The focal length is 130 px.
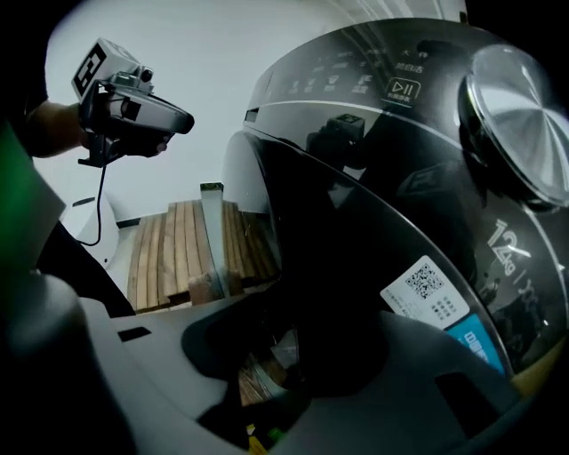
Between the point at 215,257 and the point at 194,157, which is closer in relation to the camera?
the point at 215,257

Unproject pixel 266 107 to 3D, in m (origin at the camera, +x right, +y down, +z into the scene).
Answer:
(-0.028, -0.178, 0.158)

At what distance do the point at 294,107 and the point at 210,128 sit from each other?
4.281ft

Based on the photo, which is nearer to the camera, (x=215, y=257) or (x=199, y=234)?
(x=215, y=257)

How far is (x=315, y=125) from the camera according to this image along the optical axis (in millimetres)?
88

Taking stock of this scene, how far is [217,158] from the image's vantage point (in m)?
1.143

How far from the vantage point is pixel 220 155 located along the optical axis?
1133mm

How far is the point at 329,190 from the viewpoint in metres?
0.089

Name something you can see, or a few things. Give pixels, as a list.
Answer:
- square code (425, 279)

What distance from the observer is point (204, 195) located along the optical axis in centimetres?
129.1

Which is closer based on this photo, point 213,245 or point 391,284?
point 391,284

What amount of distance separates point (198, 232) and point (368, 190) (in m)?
1.152

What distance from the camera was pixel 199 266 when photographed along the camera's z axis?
0.768 meters

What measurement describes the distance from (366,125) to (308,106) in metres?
0.061

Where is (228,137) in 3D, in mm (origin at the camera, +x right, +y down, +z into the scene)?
(-536, -858, 1061)

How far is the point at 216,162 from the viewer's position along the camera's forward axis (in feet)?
3.812

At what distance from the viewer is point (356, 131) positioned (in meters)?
0.064

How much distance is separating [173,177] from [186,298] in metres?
1.088
